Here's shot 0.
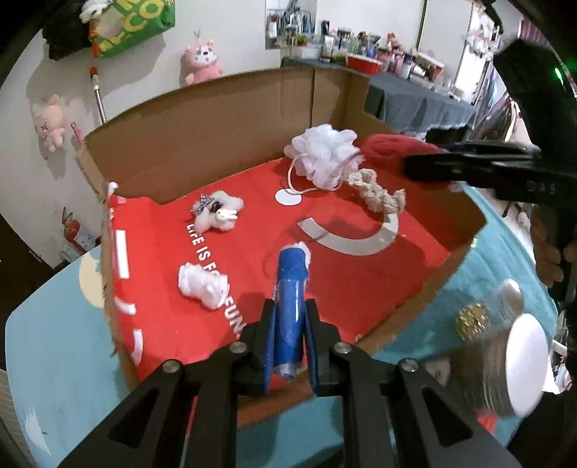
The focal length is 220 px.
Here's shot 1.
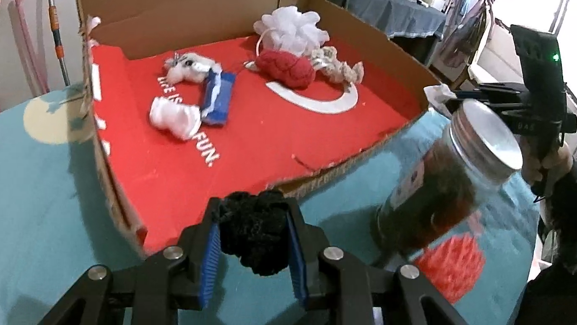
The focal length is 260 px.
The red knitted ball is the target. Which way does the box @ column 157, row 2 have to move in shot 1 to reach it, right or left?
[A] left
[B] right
[B]
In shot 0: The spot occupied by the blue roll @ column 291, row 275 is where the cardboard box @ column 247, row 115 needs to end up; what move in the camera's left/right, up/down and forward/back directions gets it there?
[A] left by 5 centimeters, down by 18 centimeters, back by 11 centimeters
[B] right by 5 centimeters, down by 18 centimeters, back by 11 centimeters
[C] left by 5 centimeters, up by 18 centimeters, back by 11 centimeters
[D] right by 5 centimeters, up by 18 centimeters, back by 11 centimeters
[B]
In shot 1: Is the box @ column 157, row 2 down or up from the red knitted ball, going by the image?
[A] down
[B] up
[B]
